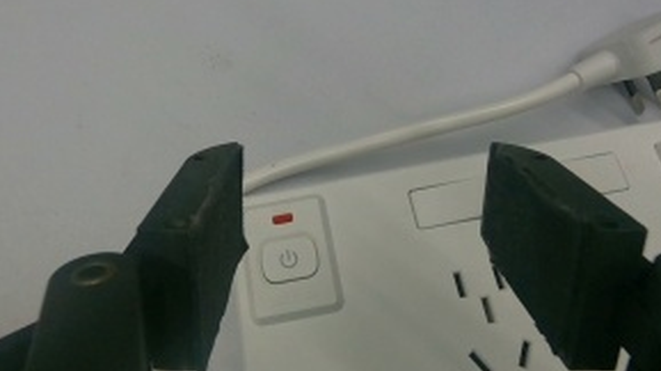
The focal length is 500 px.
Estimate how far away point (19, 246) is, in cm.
19.3
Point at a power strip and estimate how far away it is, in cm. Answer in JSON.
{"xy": [392, 340], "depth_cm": 15.1}
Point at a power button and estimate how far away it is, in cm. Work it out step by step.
Pixel: (289, 255)
Edge pixels: (261, 264), (317, 253)
Apparent span = sqrt((317 - 261)^2 + (264 - 253)^2) = 57 px
Physical span ≈ 1.8 cm
Depth = focal length * physical span / apparent span = 500 * 1.8 / 57 = 15.8 cm
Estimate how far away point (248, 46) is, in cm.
22.7
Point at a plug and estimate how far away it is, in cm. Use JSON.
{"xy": [641, 51], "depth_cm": 17.8}
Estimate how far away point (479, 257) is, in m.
0.160
